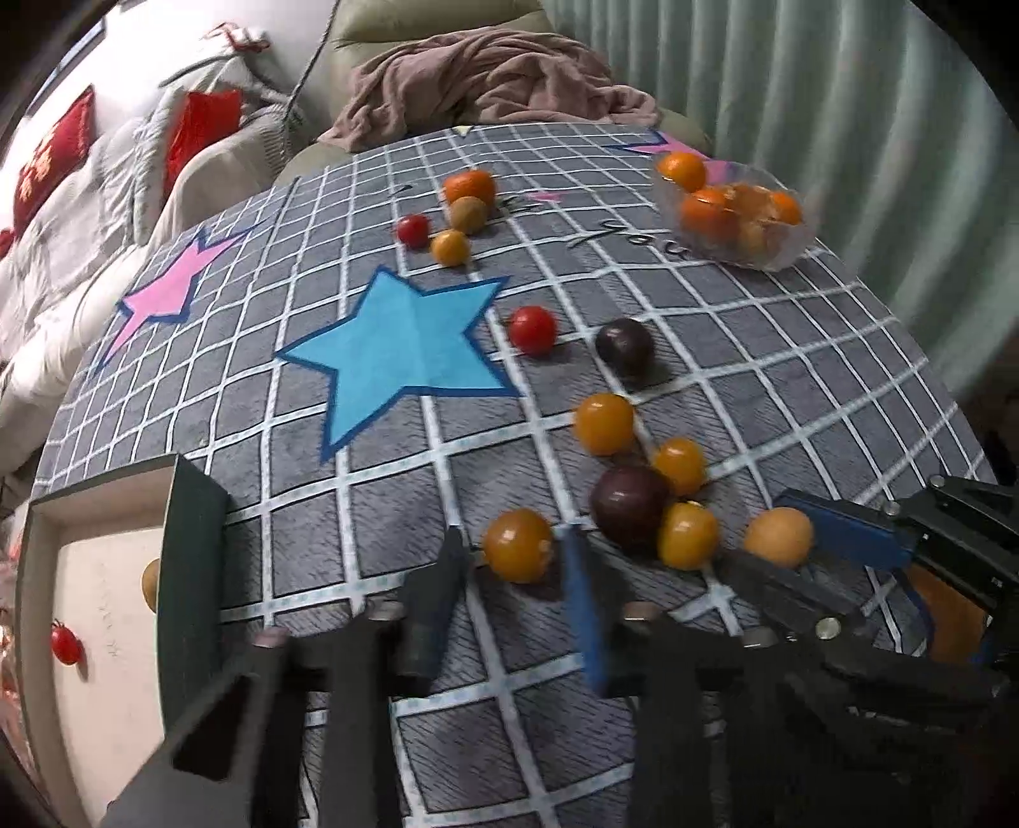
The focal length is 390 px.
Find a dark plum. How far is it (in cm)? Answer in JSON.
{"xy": [630, 506], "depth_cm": 11.5}
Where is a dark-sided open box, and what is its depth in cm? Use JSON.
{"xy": [190, 547], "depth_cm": 10.8}
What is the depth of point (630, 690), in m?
0.066
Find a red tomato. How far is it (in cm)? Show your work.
Location: (532, 328)
Edge pixels: (506, 331), (558, 331)
Size in the image = 558 - 506 = 52 px
Actual size ~ 2.2 cm
Depth = focal length * actual size / size in the image = 390 * 2.2 / 52 = 16.5 cm
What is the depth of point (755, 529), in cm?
10.9
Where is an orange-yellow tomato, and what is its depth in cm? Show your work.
Location: (518, 544)
Edge pixels: (481, 546), (553, 546)
Size in the image = 553 - 481 = 72 px
Actual size ~ 2.1 cm
Depth = focal length * actual size / size in the image = 390 * 2.1 / 72 = 11.4 cm
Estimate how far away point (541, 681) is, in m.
0.104
